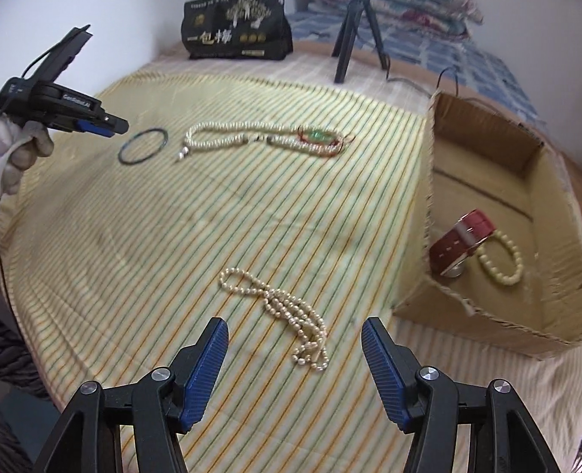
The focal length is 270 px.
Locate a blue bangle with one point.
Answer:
(152,129)

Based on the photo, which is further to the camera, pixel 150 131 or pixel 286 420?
pixel 150 131

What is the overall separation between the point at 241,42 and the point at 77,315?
1.710 ft

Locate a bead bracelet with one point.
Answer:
[502, 260]

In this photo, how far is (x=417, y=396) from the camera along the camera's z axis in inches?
2.47

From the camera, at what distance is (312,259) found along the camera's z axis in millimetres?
201

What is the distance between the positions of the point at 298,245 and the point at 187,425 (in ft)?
0.528

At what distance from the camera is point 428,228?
13.9cm

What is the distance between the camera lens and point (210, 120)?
1.014ft

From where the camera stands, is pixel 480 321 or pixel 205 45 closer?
pixel 480 321

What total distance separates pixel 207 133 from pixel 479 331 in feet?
1.095

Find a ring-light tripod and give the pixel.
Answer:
(355, 24)

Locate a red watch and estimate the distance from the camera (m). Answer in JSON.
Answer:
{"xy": [464, 238], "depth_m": 0.142}

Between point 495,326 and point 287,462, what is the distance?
0.156m

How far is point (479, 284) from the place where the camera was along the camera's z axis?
0.176 meters

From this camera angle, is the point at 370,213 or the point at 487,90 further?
the point at 487,90

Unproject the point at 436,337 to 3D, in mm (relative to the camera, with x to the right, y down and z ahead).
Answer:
(107, 72, 162)

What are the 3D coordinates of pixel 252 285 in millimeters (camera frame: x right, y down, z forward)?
(-28, 36, 190)

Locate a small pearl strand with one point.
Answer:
(295,311)

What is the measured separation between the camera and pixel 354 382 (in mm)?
150

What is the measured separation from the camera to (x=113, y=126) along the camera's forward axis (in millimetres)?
247

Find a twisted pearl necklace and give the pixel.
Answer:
(223,141)

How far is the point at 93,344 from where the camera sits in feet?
0.530
